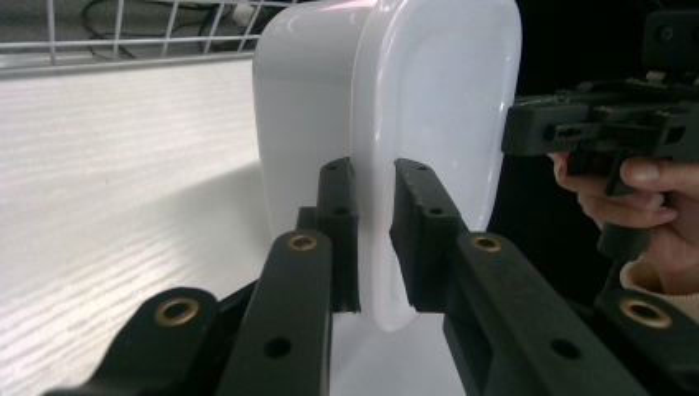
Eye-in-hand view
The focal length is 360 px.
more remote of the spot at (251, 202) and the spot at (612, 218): spot at (251, 202)
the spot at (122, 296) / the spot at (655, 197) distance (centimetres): 37.6
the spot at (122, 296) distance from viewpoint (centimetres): 28.8
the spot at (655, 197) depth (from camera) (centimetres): 20.0
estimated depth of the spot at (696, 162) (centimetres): 17.8
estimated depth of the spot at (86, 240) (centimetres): 29.5
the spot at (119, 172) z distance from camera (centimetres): 33.9
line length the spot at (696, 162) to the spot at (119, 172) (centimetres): 42.4
